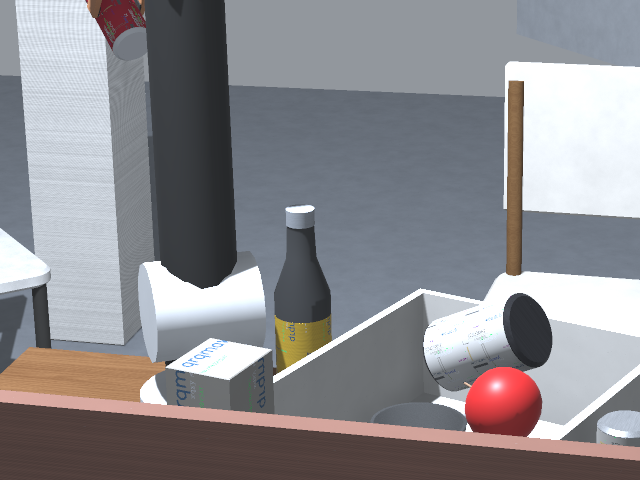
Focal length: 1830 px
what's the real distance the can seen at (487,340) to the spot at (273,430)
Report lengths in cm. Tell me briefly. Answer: Roughly 54 cm in a straight line.
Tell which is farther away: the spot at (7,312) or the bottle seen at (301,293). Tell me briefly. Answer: The spot at (7,312) is the more distant one.
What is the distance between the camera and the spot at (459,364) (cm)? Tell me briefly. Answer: Somewhere near 177 cm.
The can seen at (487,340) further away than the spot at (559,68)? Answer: nope
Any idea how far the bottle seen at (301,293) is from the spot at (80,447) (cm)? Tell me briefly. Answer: It comes to 65 cm.
